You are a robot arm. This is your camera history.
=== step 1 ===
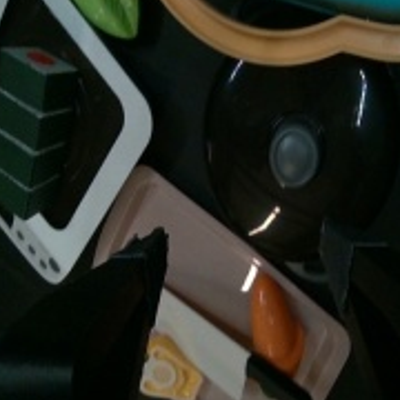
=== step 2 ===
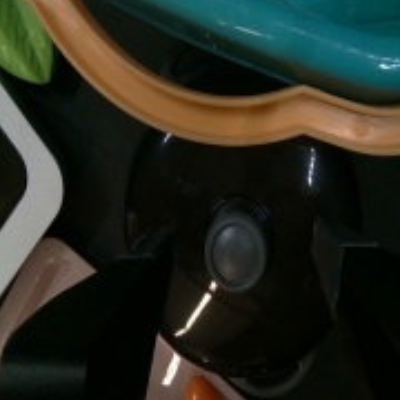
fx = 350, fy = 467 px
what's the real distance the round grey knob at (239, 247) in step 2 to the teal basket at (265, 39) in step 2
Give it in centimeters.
6.7

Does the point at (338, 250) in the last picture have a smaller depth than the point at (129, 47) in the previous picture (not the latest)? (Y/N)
Y

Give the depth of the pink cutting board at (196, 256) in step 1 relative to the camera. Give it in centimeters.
29.7

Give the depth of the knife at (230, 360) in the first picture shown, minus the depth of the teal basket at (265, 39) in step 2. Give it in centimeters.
20.5

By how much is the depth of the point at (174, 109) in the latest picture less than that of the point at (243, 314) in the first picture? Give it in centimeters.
19.5

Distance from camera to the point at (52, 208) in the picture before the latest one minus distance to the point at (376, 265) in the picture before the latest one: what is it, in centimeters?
19.7

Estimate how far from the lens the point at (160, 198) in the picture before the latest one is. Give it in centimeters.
29.0

